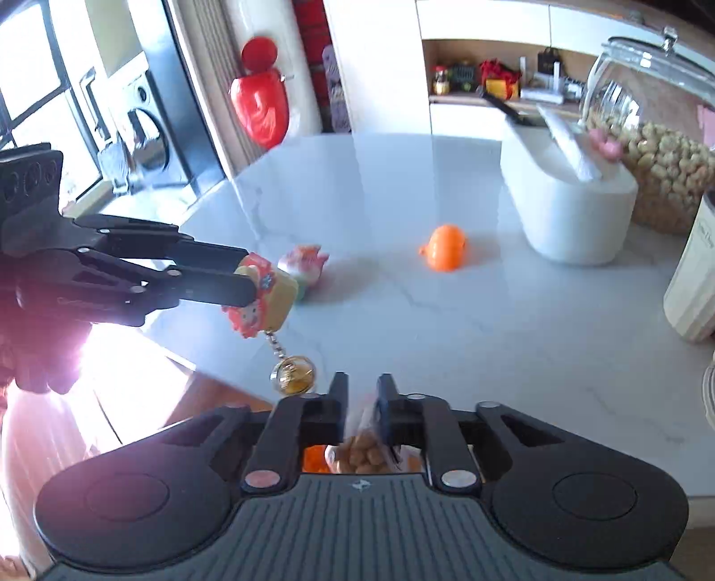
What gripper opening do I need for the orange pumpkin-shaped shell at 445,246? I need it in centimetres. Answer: 4.0 centimetres
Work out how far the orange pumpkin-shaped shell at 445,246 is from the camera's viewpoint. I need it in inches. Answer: 12.1 inches
